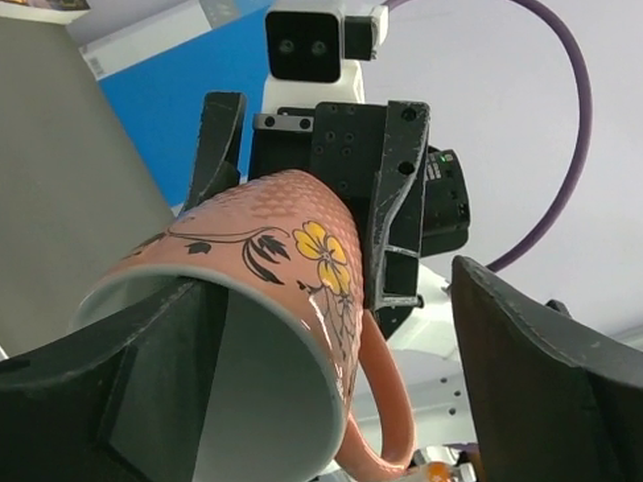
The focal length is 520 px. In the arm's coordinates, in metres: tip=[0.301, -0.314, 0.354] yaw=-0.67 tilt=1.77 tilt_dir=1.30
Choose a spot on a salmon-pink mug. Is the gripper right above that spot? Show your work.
Salmon-pink mug: at (275, 239)
Where the gripper would land: (326, 272)
Offset right in the image ≈ -0.016 m
Offset up in the image ≈ 0.000 m
Image right, in the arm's axes = (cos(yaw), sin(yaw)) = (cos(-0.67), sin(-0.67)) = (0.784, -0.621)
Image up, in the arm's axes = (-sin(yaw), cos(yaw)) = (0.621, 0.784)
Move = offset right × image right + offset up × image up = -0.016 × (0.784, -0.621) + 0.000 × (0.621, 0.784) = (-0.013, 0.010) m
Target = tip + move = (0.301, -0.314) + (-0.013, 0.010) = (0.288, -0.304) m
Length of the move = √((-0.013)² + 0.010²) = 0.016 m
Lined up (within 0.02 m)? 0.016 < 0.02, so yes
